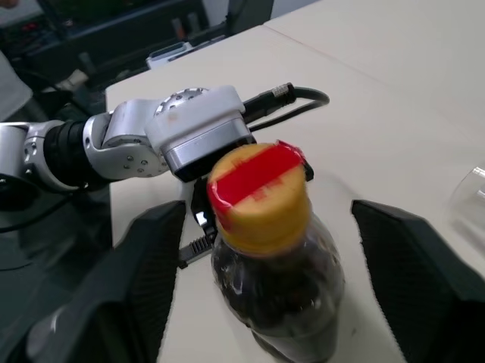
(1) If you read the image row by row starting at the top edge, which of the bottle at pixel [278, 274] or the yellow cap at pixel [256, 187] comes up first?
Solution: The yellow cap
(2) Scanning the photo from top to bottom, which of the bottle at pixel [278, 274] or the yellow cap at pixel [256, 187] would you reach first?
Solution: The yellow cap
